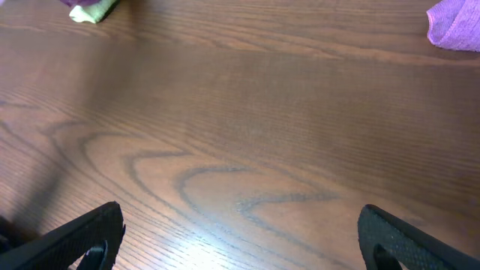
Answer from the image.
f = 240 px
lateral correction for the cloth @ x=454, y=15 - Right.
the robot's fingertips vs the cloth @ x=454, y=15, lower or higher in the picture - Lower.
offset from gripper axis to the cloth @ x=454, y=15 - 241 mm right, then 80 mm up.
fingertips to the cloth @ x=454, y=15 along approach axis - 231 mm.
